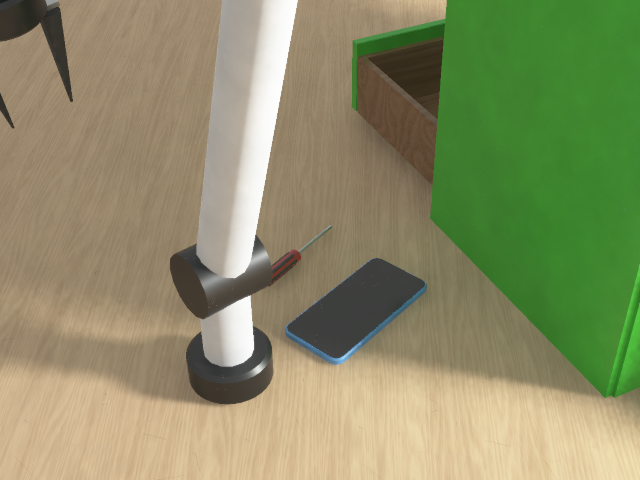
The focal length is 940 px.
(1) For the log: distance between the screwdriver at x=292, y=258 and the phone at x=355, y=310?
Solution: Somewhere around 9.9 centimetres.
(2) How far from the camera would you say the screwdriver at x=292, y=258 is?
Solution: 98.1 centimetres from the camera.
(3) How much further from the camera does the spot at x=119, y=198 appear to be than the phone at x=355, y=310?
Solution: Around 16.8 centimetres, I think.
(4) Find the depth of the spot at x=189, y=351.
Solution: Maybe 84.5 centimetres.
